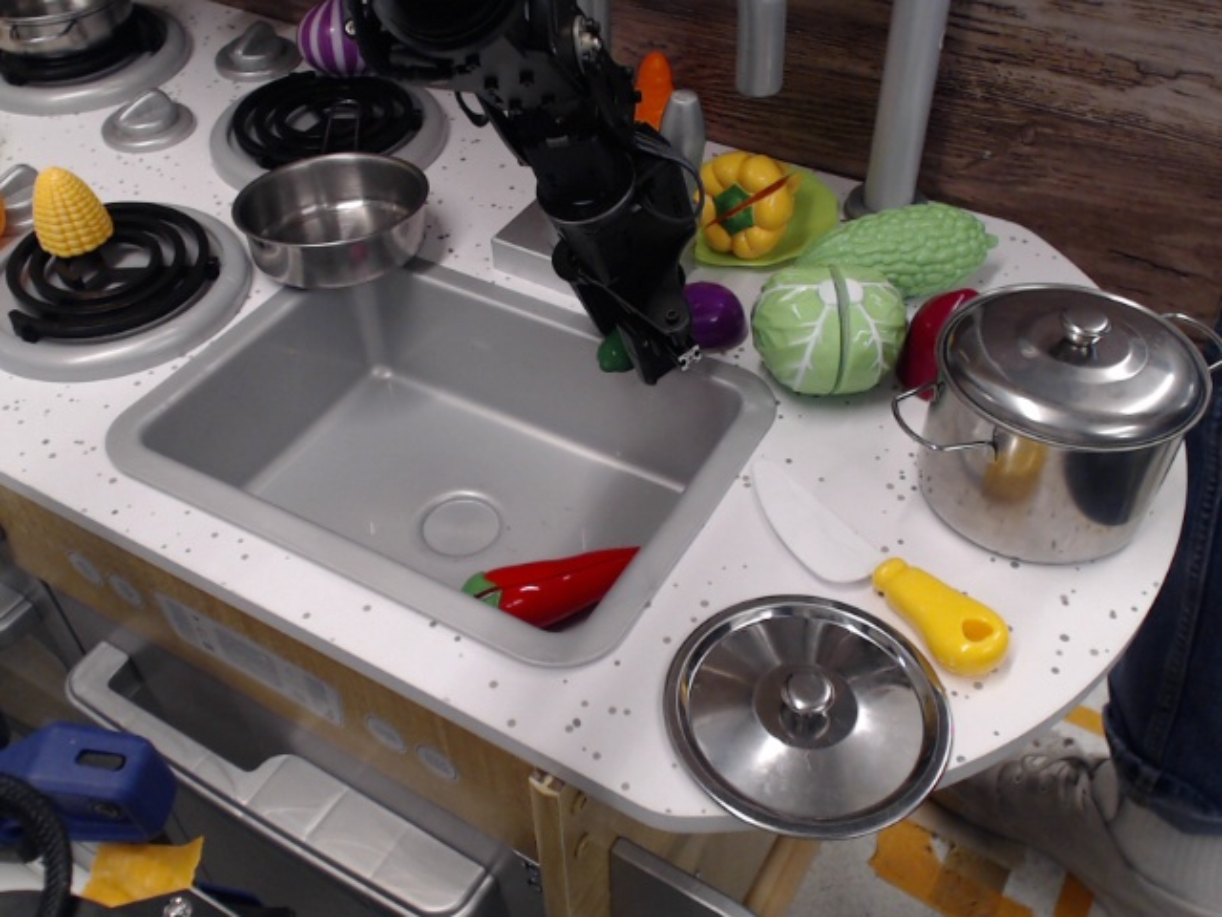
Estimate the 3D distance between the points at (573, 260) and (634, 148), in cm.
8.8
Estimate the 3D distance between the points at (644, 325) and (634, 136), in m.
0.082
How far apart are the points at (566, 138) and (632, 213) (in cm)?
5.1
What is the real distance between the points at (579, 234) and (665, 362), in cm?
8.2
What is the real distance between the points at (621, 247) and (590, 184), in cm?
3.9
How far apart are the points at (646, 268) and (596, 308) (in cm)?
7.0
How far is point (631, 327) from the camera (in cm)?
49.2
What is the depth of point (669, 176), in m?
0.459
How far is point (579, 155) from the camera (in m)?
0.427
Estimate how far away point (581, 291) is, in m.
0.536
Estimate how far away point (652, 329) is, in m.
0.488
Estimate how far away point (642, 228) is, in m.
0.472
